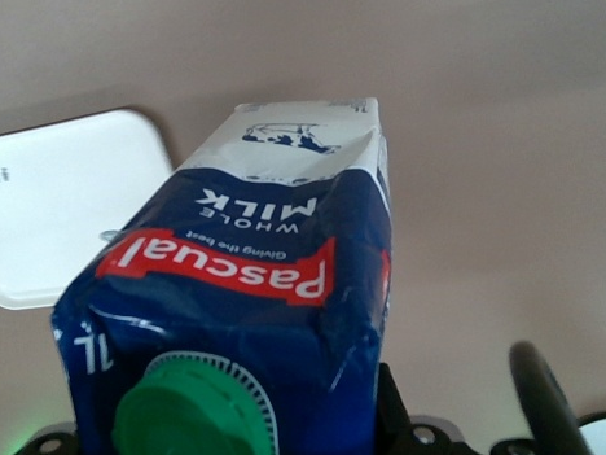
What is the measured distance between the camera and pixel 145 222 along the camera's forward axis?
128mm

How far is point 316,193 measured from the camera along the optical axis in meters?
0.15

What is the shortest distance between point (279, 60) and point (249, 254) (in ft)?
1.14

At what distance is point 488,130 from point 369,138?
0.29 meters

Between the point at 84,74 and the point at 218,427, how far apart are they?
45.0 cm

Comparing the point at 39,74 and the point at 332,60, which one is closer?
the point at 332,60

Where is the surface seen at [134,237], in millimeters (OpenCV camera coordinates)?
(-41, 2, 120)

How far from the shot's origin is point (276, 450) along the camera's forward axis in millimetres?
97

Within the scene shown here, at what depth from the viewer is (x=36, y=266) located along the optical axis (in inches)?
22.91

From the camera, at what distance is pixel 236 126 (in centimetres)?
21.4

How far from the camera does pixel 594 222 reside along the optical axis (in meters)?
0.48

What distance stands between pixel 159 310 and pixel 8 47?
46.8 centimetres

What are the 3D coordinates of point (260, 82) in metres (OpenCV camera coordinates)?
(-0.038, -0.130, 0.442)

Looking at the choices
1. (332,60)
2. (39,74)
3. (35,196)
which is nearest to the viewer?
(332,60)

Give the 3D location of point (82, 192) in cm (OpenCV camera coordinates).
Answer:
(-23.3, -3.7, 51.9)

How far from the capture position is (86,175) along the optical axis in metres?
0.51

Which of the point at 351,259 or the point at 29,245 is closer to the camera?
the point at 351,259

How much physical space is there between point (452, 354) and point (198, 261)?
542mm

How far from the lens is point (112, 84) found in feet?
1.50

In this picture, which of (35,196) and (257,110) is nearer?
(257,110)

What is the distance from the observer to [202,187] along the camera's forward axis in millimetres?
151

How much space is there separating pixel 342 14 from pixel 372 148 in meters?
0.26

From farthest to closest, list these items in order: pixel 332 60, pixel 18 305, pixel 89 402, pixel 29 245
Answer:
pixel 18 305
pixel 29 245
pixel 332 60
pixel 89 402
